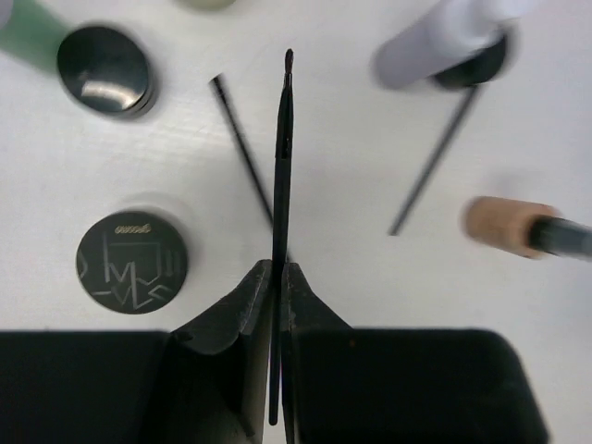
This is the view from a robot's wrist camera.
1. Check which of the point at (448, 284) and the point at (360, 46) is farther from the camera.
point at (448, 284)
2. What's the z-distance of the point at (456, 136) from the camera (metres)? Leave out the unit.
0.262
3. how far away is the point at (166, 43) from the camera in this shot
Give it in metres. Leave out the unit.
0.214
